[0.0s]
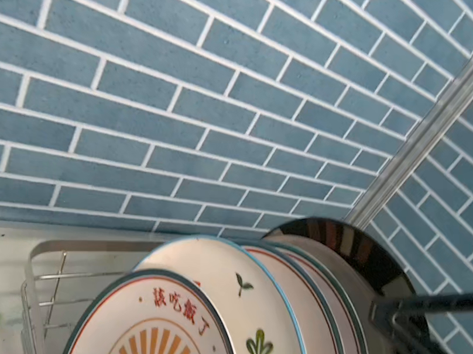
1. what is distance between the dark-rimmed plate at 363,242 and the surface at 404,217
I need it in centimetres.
46.4
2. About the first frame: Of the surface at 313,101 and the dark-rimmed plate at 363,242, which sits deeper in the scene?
surface at 313,101
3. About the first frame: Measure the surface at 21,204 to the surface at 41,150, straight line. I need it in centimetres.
8.0
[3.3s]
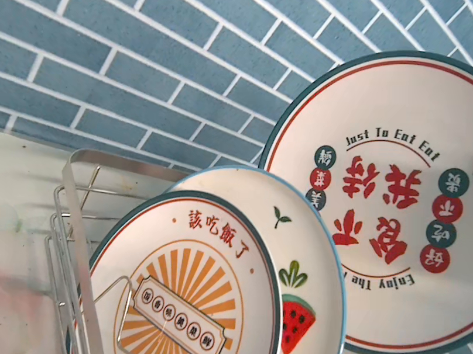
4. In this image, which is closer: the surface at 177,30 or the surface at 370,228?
surface at 370,228
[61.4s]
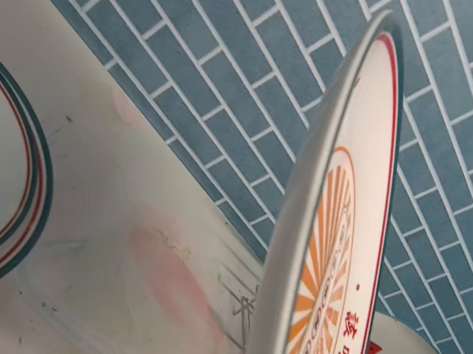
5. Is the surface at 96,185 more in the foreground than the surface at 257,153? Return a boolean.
true
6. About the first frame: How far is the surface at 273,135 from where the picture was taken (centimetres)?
59.3
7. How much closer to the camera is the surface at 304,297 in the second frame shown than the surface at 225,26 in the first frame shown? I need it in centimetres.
18.1
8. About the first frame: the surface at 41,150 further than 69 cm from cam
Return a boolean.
false
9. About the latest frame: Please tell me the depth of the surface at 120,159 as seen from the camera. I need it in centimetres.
43.5
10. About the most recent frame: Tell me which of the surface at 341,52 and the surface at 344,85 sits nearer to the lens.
surface at 344,85
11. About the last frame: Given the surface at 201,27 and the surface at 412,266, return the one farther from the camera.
surface at 412,266
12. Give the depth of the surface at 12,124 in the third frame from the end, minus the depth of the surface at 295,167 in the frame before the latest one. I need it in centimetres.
9.2
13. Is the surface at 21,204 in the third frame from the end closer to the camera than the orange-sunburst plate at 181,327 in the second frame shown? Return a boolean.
false
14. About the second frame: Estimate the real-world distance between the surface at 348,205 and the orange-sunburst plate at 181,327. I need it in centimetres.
15.4
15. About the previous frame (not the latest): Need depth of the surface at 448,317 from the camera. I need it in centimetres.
24.8
